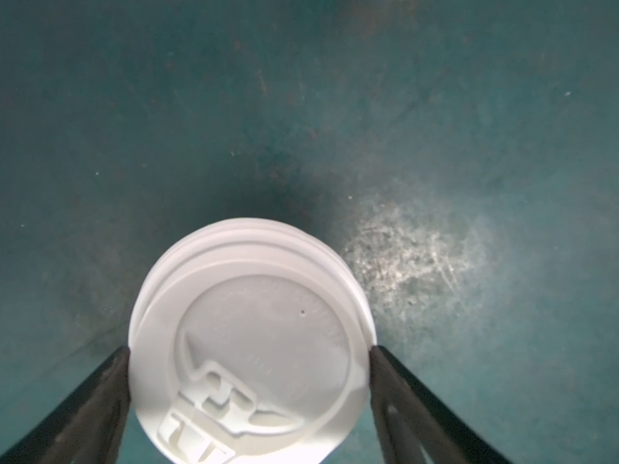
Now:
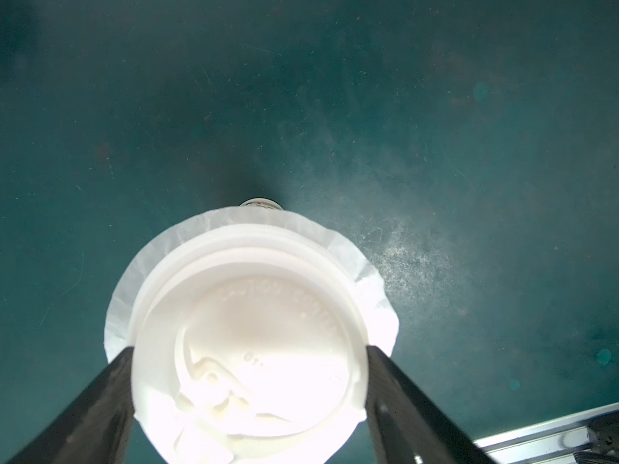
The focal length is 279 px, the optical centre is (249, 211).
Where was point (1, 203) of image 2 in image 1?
out of view
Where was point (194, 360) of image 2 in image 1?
moved
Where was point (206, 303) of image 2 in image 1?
moved
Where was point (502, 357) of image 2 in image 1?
out of view
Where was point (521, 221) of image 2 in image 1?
out of view
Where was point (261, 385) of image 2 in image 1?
moved
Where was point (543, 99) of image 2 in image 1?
out of view
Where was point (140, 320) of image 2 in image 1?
moved
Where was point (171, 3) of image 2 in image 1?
out of view
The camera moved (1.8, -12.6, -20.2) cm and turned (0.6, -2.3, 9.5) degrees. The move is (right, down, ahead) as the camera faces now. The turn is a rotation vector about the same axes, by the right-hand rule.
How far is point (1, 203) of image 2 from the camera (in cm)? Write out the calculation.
Same point in image 1: out of view, so can't triangulate
Depth by eye ≈ 28.4 cm
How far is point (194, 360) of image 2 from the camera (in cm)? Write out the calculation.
Same point in image 1: it moved, so can't triangulate
Depth by eye ≈ 9.0 cm
